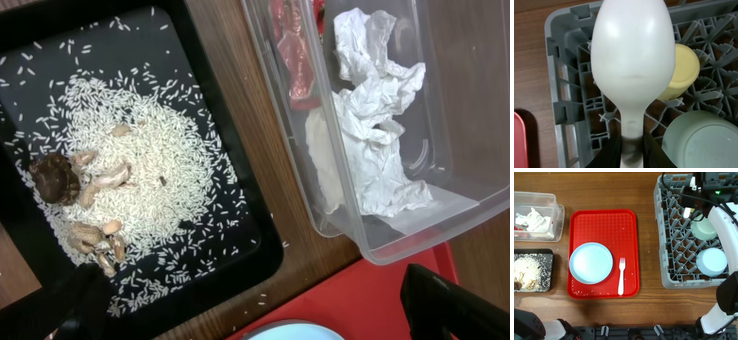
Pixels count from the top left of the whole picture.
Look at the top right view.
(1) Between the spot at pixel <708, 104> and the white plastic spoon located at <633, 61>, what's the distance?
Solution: 24.6 cm.
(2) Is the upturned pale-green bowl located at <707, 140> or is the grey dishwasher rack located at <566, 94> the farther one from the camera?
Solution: The grey dishwasher rack.
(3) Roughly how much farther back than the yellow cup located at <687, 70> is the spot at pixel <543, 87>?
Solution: 13.5 cm.
